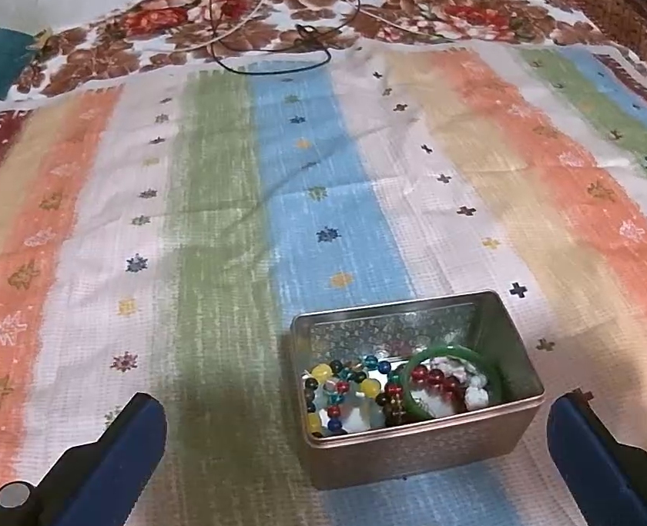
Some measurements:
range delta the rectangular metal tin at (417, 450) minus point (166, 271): -16.5 cm
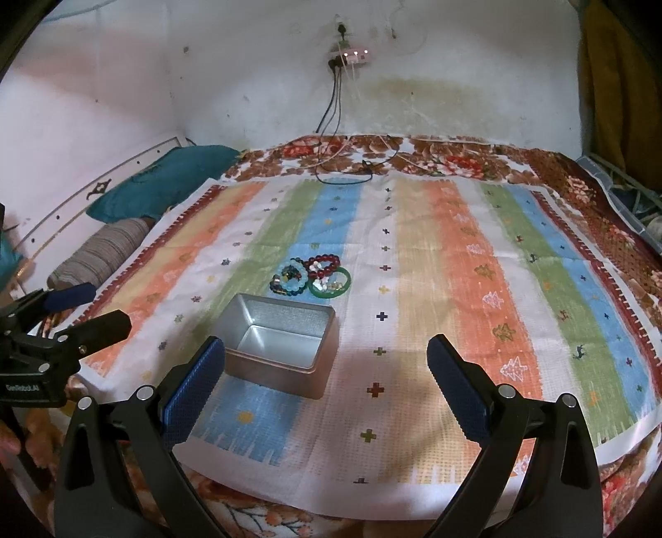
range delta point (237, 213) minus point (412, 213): 11.2 cm
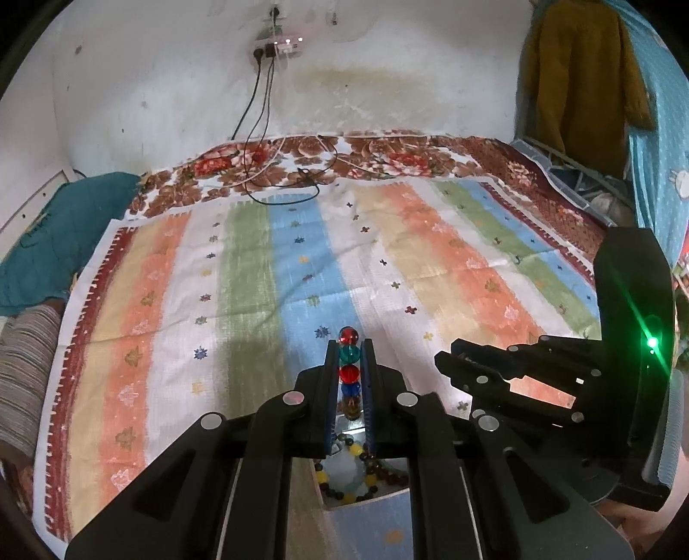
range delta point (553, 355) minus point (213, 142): -64.8 cm
